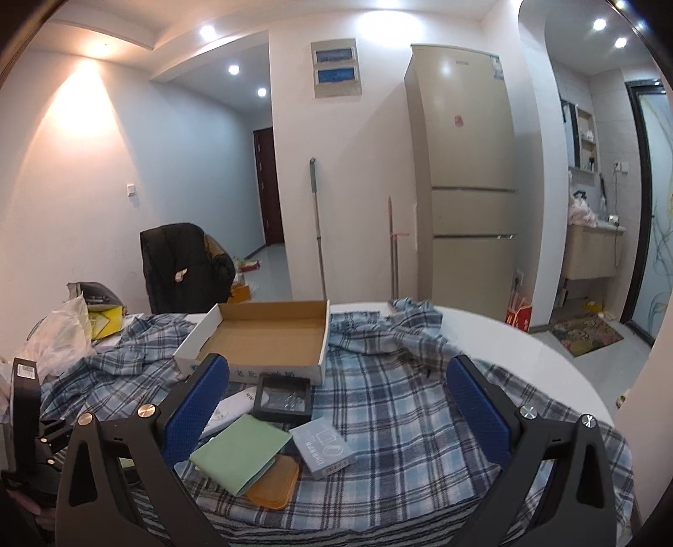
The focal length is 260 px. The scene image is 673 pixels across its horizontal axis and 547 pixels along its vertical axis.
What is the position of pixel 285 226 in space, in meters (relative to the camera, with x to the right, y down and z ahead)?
(-0.355, -0.387, 1.792)

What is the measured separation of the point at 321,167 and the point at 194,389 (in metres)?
1.742

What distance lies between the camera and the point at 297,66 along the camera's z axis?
53.39 inches

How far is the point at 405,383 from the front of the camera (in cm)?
32.3

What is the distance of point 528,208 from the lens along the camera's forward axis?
128.7cm

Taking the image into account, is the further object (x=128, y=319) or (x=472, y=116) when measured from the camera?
(x=472, y=116)

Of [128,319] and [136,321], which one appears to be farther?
[128,319]

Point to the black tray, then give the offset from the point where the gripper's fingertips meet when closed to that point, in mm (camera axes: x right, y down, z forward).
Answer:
[282, 398], offset (-66, 108, 162)

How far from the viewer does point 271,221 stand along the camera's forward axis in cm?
446.2

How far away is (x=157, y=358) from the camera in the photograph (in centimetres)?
38.7

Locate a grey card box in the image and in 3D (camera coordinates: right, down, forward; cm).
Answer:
[322,448], at (-1.3, 16.7, 21.9)

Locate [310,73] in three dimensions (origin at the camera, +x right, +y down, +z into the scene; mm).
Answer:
(-173, -1450, 1372)

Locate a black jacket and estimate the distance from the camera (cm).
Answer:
(185, 261), 141.8 cm

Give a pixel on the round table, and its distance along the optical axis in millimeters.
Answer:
[505,337], 384 millimeters

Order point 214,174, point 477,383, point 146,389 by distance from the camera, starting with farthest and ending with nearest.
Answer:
point 214,174, point 146,389, point 477,383

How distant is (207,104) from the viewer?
248.6 cm

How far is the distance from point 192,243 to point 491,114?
6.110 feet

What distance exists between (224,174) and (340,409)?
3.598 m

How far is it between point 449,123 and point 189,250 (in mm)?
1627

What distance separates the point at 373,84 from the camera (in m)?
1.366

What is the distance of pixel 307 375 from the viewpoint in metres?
0.326
